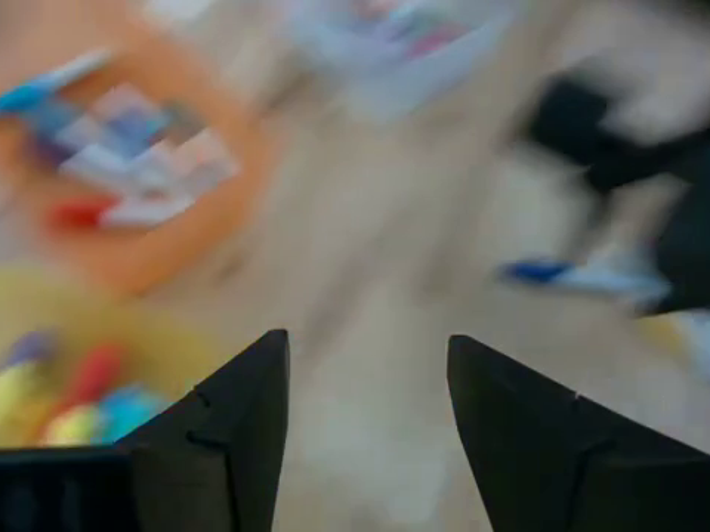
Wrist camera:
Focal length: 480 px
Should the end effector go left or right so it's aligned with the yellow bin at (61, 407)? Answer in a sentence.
In this image, the yellow bin at (61, 407) sits on the gripper's left.
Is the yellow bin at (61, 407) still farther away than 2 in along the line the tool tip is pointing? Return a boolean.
True
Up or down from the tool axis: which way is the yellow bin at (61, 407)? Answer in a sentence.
For pointing at the yellow bin at (61, 407), the required vertical shift in the gripper's frame is down.
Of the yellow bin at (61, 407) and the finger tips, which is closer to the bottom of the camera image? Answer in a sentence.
The yellow bin at (61, 407) is nearer the bottom of the camera image than the finger tips.
